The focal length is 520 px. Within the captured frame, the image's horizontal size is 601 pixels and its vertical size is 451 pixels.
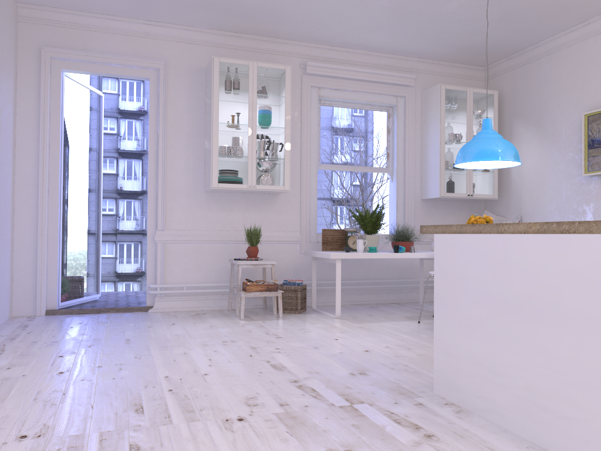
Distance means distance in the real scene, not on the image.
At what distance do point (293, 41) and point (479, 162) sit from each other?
2.44 meters

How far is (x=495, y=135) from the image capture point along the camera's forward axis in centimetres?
441

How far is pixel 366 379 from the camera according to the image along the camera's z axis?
285 centimetres

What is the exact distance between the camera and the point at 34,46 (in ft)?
16.3

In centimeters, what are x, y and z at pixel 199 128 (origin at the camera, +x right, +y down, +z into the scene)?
(-106, -102, 547)

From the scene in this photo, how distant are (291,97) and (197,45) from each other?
1137 millimetres

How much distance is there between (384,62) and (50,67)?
11.9ft

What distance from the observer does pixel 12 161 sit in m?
4.76

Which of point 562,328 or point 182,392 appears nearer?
point 562,328

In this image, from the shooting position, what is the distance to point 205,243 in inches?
215

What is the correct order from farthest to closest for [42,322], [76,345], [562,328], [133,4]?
1. [133,4]
2. [42,322]
3. [76,345]
4. [562,328]

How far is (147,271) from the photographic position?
532 centimetres

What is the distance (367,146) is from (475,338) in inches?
166

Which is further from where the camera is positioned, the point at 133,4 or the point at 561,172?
the point at 561,172

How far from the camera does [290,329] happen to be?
4.35m

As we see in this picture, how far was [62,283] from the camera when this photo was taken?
5304 mm

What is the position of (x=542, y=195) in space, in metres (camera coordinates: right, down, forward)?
(2.67, -0.33, 5.74)

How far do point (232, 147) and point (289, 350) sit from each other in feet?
7.80

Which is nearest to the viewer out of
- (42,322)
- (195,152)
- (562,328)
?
(562,328)

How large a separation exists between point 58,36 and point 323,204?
5.46 meters

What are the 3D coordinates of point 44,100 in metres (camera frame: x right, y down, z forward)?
(-2.44, -1.20, 4.97)

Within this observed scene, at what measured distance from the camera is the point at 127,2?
4826mm

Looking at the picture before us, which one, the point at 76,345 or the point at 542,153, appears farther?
the point at 542,153
